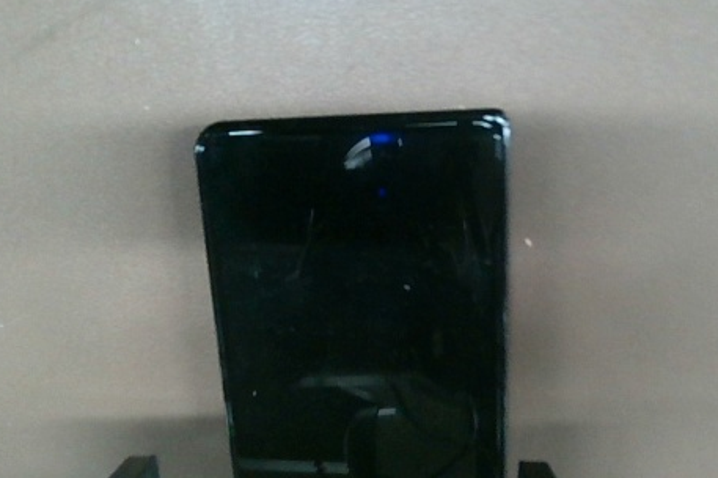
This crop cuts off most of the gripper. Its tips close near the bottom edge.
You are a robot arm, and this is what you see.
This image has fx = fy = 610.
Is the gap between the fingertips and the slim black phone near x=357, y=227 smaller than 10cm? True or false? True
